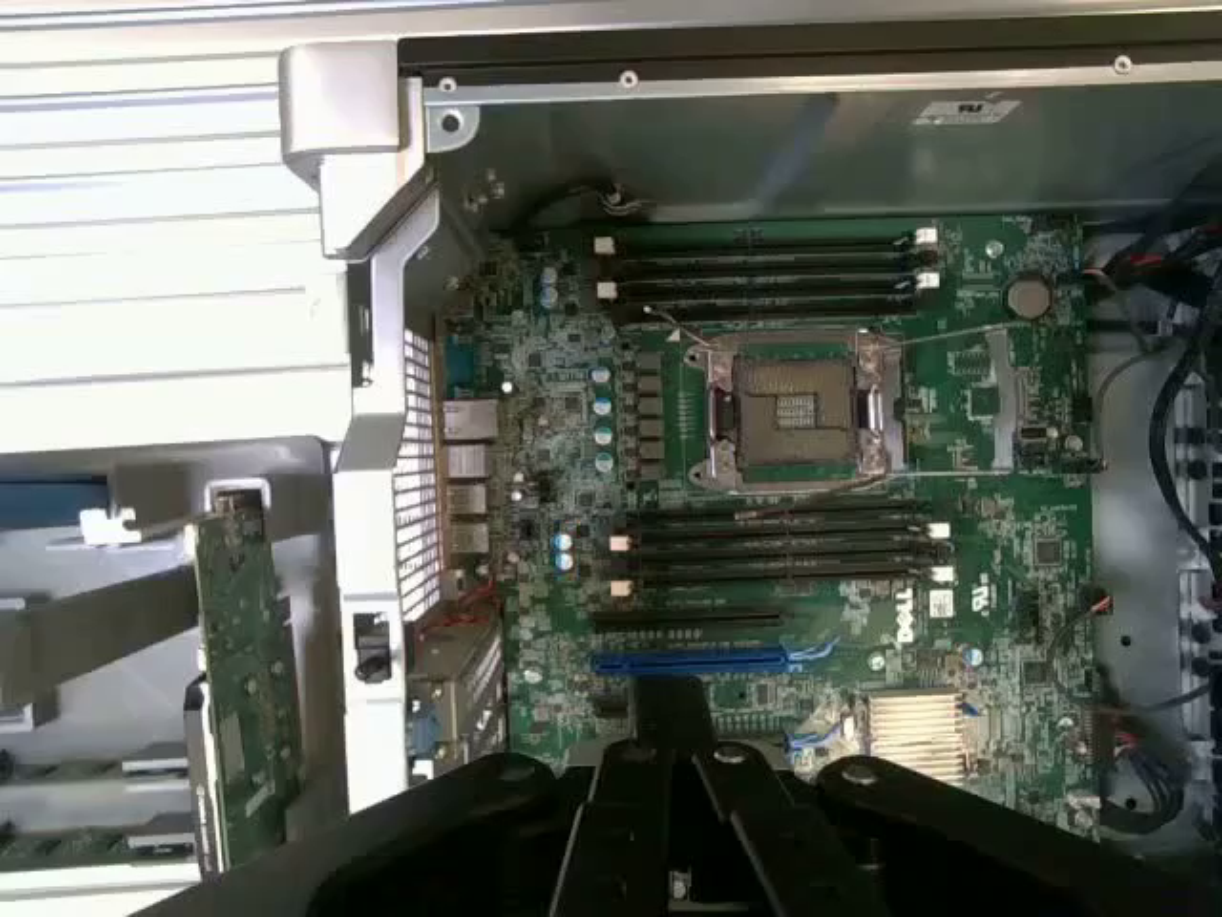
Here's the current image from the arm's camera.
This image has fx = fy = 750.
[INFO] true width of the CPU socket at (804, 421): 8.4 centimeters
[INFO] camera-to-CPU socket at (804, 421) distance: 35.6 centimeters
